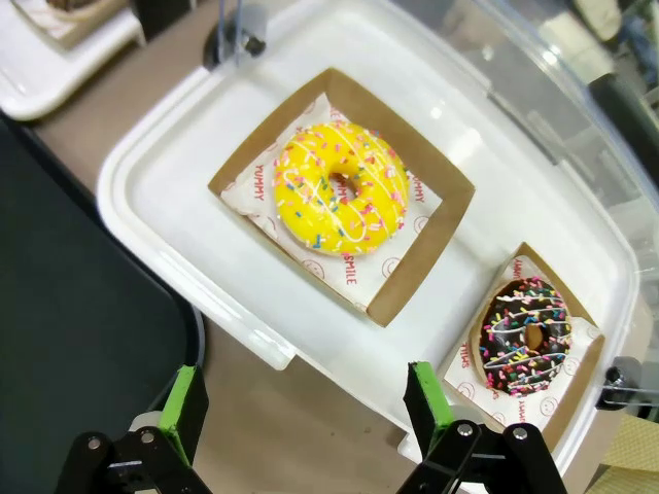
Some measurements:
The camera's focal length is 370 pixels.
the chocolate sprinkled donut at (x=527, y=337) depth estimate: 25 centimetres
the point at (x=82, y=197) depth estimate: 22 centimetres
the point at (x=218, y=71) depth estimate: 24 centimetres
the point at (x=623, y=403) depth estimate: 24 centimetres
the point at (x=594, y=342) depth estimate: 28 centimetres
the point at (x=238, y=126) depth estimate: 26 centimetres
